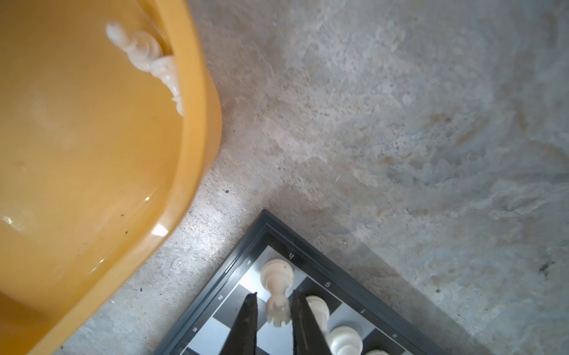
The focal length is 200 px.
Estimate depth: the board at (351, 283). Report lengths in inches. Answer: About 4.4 in from the camera.
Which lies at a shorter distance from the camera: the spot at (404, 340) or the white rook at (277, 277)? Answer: The white rook at (277, 277), I think.
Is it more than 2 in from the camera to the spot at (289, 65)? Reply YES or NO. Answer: YES
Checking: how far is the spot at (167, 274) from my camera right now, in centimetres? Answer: The depth is 13.3 cm.
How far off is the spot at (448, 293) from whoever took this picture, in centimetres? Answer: That's 13.9 cm.
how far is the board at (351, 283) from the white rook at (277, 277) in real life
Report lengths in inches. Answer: roughly 1.7 in
